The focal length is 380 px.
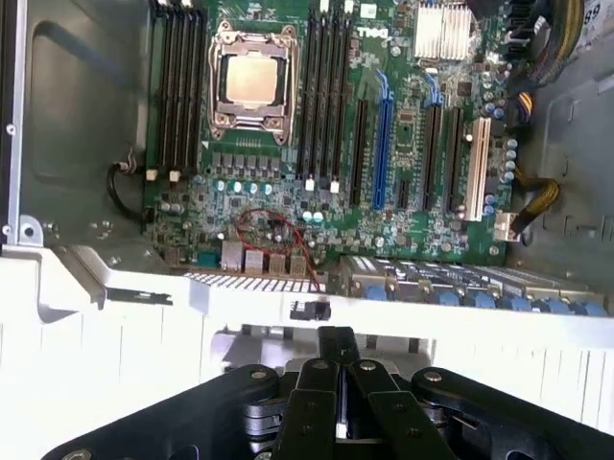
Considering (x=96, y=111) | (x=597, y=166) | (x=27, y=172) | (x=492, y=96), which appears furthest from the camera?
(x=492, y=96)

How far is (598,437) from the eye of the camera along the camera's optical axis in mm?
76

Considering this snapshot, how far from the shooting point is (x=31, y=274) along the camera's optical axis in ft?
0.612

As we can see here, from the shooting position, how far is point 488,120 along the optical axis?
0.309 meters

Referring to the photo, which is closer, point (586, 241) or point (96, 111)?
point (586, 241)

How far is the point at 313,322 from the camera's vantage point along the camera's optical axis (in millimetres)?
183

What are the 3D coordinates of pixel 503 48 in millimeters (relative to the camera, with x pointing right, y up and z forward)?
(168, 159, 319)

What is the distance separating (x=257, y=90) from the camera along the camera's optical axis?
0.321 meters

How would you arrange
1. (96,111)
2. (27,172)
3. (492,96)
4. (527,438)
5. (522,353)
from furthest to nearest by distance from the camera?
(522,353) → (492,96) → (96,111) → (27,172) → (527,438)

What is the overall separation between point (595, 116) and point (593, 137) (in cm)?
1.4

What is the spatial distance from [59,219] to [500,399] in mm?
242

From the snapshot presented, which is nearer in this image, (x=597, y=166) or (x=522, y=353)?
(x=597, y=166)

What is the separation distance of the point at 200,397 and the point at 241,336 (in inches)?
10.80

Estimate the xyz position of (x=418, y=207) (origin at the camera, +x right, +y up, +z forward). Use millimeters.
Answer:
(96, 23, 324)

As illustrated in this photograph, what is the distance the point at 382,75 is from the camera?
309mm

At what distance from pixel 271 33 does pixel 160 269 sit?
22.0cm

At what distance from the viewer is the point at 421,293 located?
8.25 inches

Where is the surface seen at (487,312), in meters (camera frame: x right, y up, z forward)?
(0.087, -0.038, 0.180)

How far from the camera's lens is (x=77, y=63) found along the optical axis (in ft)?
0.790

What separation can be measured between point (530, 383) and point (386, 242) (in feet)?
0.641

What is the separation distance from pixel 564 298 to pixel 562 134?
13.1 cm

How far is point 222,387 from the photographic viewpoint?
9.8 centimetres
